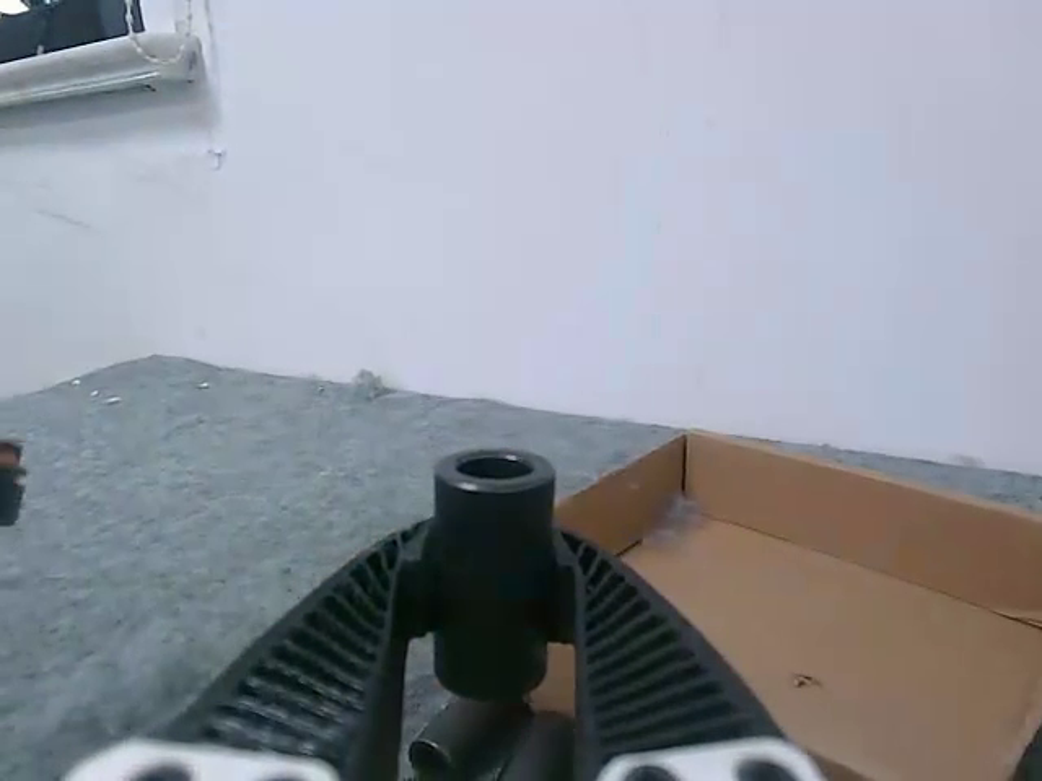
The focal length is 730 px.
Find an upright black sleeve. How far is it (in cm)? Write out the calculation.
Pixel: (492, 518)
Edges: (490, 449), (490, 700)
Span in the image = 700 - 449 = 251 px
Actual span ~ 4.0 cm
Depth = focal length * actual span / span in the image = 730 * 4.0 / 251 = 11.6 cm
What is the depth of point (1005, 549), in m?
0.28
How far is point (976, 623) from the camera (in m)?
0.28
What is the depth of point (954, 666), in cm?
25.8
